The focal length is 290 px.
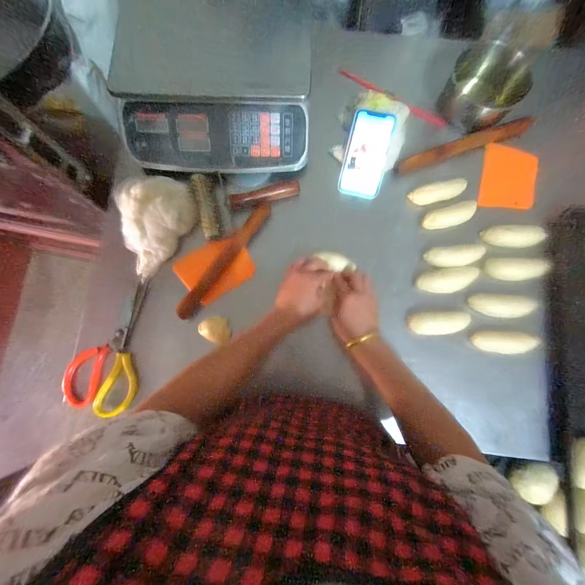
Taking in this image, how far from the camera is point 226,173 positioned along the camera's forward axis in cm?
53.5

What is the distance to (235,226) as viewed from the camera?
51.4 centimetres

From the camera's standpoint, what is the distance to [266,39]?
1.248 metres

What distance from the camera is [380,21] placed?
4.003 feet

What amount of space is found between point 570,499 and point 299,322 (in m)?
0.490

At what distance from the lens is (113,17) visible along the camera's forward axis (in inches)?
39.74

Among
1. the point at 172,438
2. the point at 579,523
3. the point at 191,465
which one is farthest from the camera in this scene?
the point at 579,523

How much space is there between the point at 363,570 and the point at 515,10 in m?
1.604

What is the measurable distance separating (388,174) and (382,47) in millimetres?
1142

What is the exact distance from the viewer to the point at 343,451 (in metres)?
0.250

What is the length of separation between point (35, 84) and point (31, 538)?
3.655 feet

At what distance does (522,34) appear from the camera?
1.045 meters

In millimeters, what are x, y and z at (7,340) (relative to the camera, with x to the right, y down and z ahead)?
(-1346, 229, 1385)

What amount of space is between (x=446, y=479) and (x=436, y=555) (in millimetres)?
122

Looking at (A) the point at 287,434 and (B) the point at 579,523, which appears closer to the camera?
(A) the point at 287,434

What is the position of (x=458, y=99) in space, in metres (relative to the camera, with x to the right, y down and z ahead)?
(0.314, -0.365, 0.553)

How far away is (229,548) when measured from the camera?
159mm

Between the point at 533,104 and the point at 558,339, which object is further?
the point at 533,104

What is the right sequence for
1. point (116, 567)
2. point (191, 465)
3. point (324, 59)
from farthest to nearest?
point (324, 59), point (191, 465), point (116, 567)

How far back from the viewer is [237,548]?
0.524 ft

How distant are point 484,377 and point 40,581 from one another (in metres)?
0.570

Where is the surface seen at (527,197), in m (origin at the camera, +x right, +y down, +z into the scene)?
(0.447, -0.181, 0.553)

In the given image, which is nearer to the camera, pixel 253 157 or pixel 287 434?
pixel 287 434
